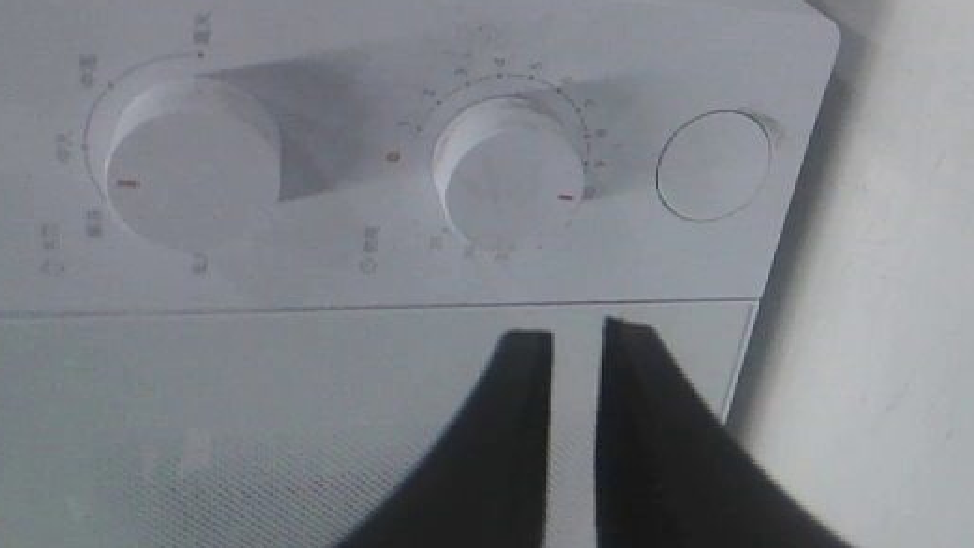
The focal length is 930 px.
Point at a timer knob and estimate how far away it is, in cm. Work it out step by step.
Location: (507, 169)
Edges: (441, 202), (567, 137)
Size in pixels = √((567 - 441)² + (202 - 137)²) = 142 px
Real size ≈ 3.5 cm
Depth = focal length × real size / size in pixels = 930 × 3.5 / 142 = 22.9 cm
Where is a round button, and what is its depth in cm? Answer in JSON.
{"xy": [715, 161], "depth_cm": 26.5}
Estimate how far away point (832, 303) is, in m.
0.29
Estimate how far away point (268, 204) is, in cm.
21.8
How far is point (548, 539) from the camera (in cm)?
31.8
